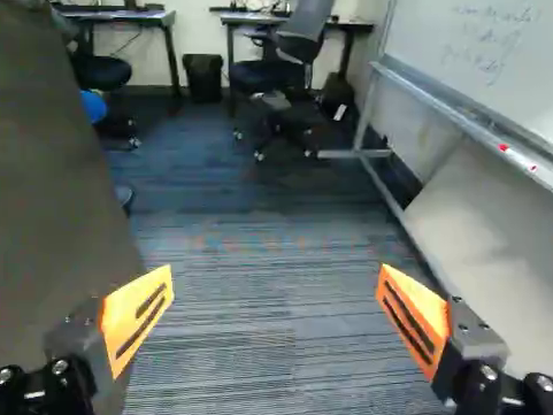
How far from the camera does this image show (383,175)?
6.096ft

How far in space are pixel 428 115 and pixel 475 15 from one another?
27.45 inches

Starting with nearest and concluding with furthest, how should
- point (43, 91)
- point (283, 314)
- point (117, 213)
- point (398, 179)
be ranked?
point (43, 91) < point (117, 213) < point (283, 314) < point (398, 179)

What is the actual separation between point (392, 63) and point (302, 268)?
113.9cm

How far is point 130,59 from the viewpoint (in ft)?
8.77

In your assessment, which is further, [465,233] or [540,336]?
[465,233]

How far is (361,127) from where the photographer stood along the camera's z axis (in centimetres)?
182.1

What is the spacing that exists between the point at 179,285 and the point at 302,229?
0.66 meters

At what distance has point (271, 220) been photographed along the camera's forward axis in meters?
1.48

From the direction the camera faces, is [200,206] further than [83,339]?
Yes

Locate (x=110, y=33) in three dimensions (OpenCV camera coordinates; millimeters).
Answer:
(-1553, -1630, 2517)

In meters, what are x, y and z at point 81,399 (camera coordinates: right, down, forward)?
(-0.066, 0.065, 0.089)

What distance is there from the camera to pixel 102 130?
2.10m

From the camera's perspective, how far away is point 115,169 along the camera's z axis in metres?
1.75

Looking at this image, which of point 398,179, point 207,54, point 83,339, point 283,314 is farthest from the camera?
point 207,54

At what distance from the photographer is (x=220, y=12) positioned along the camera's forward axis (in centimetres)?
240.6

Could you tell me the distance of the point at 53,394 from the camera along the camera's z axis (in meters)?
0.09

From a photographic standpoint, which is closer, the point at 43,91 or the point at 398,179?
the point at 43,91

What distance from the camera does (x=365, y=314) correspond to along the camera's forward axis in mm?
1097

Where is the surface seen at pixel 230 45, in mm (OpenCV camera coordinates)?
(-434, -1522, 2564)

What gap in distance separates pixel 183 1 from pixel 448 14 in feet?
7.50

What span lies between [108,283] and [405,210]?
4.657 feet

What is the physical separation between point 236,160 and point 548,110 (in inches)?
61.59
